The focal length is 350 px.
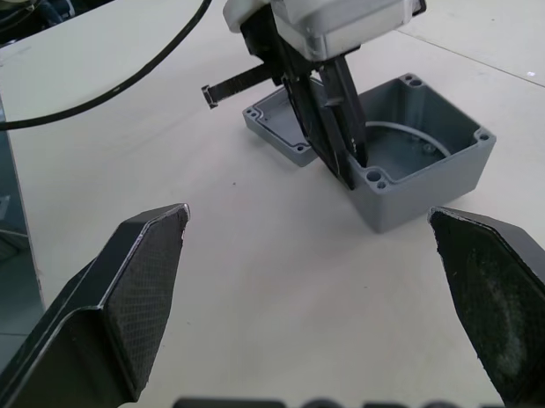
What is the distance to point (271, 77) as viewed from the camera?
21.5 centimetres

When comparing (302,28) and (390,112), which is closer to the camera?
(302,28)

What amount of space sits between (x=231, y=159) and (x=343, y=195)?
4.02 inches

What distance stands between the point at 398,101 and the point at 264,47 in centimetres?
10.5

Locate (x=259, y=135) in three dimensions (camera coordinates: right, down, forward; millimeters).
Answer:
(-11, -58, 296)

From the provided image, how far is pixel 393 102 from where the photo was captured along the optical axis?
0.791ft

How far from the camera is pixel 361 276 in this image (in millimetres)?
201

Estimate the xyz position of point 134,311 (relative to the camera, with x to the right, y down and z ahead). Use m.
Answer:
(-0.027, 0.021, 0.067)

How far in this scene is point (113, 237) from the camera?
0.07 metres

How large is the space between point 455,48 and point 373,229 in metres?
0.24

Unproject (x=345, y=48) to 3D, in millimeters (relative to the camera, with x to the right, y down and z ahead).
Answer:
(27, -57, 126)

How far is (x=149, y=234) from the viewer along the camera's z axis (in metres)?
0.07

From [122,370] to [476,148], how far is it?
0.624 feet

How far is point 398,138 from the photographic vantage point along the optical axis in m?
0.24

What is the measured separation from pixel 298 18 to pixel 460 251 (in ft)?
0.30

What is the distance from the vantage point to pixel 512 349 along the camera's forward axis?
0.215 feet

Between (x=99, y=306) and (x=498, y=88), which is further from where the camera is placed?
(x=498, y=88)

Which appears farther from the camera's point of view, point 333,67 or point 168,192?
point 168,192

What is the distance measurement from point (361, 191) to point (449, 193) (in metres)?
0.05

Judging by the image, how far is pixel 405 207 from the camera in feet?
0.64

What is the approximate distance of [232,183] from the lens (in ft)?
0.89

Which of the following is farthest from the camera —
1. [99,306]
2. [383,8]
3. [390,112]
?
[390,112]

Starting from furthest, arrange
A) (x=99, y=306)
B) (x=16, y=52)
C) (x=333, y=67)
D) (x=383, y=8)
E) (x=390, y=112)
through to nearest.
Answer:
(x=16, y=52), (x=390, y=112), (x=333, y=67), (x=383, y=8), (x=99, y=306)
